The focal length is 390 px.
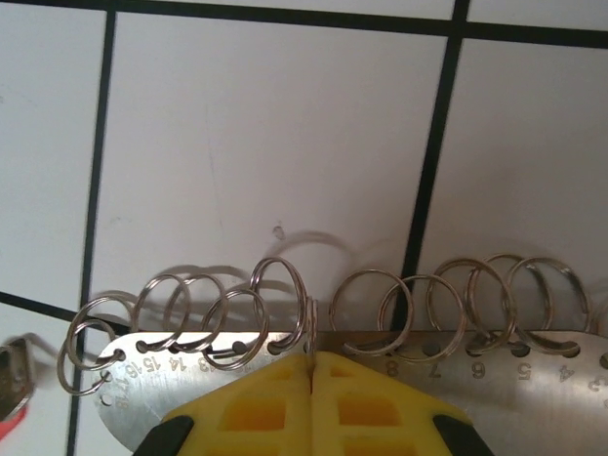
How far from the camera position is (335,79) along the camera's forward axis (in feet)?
0.340

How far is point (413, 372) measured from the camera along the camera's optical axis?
100mm

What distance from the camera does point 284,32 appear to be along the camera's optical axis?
0.346 feet

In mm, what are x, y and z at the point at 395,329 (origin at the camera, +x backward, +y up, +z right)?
(-105, -28, 25)

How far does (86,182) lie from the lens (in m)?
0.123

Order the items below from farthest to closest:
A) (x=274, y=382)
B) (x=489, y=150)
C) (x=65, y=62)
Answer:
(x=65, y=62) → (x=489, y=150) → (x=274, y=382)

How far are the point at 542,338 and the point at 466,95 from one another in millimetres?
63

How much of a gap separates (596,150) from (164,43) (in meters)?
0.119

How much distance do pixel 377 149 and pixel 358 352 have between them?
0.176 feet

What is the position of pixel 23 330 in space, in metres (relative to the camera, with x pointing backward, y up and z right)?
(-0.133, -0.036, -0.098)

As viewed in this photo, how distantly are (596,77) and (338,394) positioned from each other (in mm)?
93

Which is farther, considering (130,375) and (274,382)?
(130,375)

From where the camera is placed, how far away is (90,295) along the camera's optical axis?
0.412 ft

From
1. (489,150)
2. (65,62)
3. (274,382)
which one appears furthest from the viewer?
(65,62)

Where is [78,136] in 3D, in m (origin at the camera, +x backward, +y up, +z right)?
(-0.122, 0.029, -0.072)

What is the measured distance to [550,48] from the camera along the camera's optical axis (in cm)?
9.2

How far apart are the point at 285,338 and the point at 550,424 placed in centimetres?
7.0

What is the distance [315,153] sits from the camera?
0.106 m

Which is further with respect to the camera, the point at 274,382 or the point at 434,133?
the point at 434,133

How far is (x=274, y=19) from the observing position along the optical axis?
10.6 centimetres

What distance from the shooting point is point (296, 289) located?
0.110m

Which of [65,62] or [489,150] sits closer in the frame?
[489,150]

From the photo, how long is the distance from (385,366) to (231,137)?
0.076 meters
